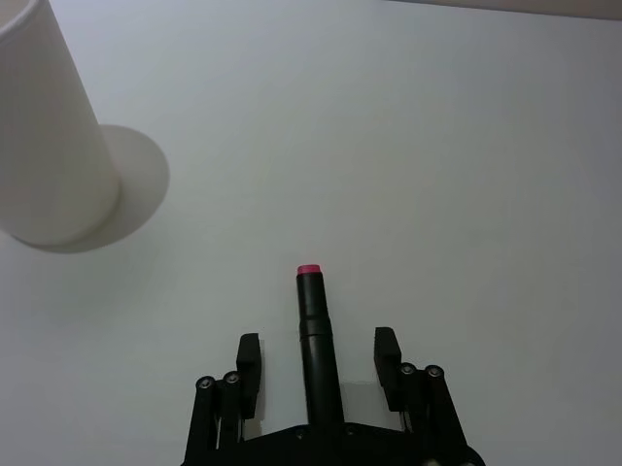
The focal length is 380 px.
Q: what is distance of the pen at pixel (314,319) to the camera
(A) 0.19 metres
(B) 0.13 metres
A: (A) 0.19 metres
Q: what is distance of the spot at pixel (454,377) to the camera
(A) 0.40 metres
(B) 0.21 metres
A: (B) 0.21 metres
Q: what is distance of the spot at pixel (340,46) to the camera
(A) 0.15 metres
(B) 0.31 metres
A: (B) 0.31 metres
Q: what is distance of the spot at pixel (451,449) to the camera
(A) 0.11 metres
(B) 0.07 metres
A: (A) 0.11 metres
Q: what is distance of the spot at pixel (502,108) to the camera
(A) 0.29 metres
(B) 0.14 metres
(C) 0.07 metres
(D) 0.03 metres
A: (A) 0.29 metres
